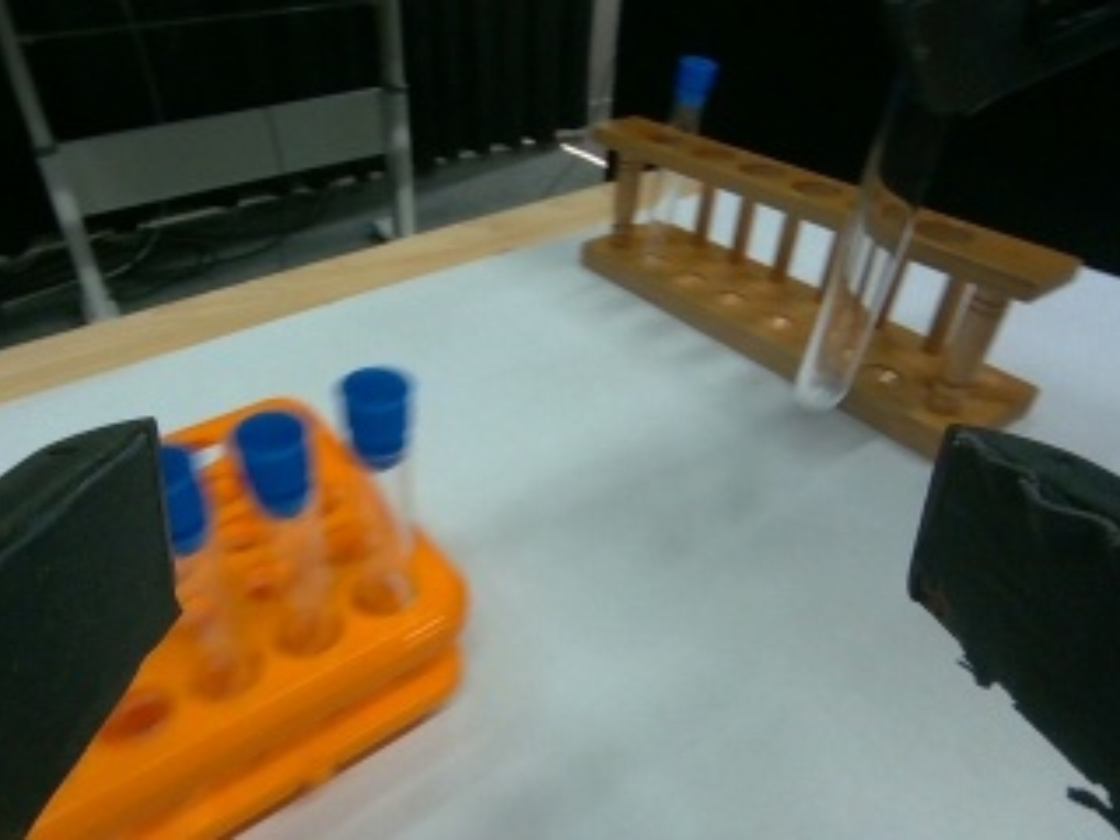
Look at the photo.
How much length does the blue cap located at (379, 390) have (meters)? It measures roughly 0.022 meters.
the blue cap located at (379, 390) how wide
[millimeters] Just about 13 millimeters.
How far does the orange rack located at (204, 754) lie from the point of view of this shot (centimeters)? Maybe 17.4 centimeters.
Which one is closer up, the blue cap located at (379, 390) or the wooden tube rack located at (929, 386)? The blue cap is closer.
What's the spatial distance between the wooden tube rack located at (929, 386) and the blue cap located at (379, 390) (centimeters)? It comes to 28.6 centimeters.
